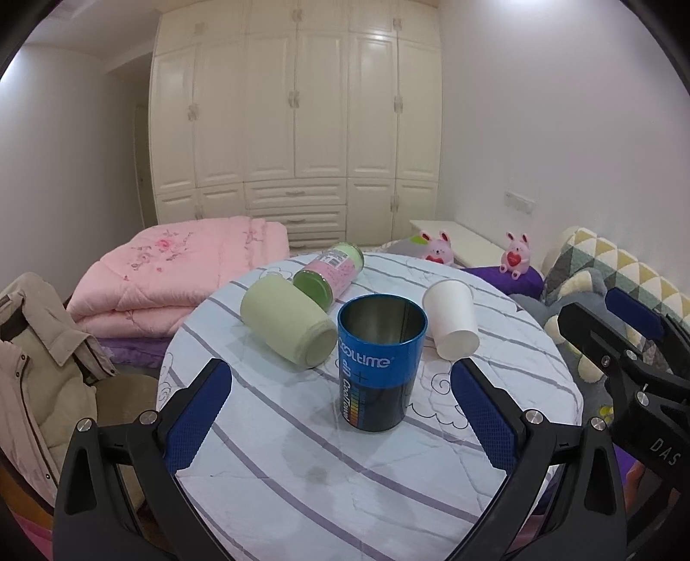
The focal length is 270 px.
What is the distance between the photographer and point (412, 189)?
6.675ft

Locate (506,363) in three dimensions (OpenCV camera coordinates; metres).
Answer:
(0.208, 0.099, 0.272)

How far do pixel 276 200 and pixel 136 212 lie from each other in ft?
7.57

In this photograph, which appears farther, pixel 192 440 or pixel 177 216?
pixel 177 216

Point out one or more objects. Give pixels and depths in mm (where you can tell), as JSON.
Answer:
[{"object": "blue metal cup", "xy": [380, 360], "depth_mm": 167}, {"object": "jacket", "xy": [39, 367]}, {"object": "pink quilt", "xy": [173, 268], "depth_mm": 847}, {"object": "pale green cup", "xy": [287, 326], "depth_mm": 266}, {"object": "pink-and-green can", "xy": [334, 276], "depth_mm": 369}, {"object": "white paper cup", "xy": [453, 324], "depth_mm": 272}]

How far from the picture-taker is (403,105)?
66.69 inches

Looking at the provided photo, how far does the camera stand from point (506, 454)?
56 millimetres

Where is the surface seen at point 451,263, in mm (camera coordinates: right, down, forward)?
(335, -60, 743)

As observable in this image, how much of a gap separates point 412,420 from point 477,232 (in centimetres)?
169.8

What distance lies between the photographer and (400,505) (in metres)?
0.14

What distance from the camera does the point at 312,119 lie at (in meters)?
1.67

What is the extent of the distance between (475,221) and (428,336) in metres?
1.59

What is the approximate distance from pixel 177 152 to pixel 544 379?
2315mm

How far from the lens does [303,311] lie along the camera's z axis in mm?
276

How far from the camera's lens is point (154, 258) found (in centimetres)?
89.4

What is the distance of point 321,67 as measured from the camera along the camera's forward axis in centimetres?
147.4

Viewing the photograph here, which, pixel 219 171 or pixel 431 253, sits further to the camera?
pixel 219 171

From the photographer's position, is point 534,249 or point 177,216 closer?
point 534,249
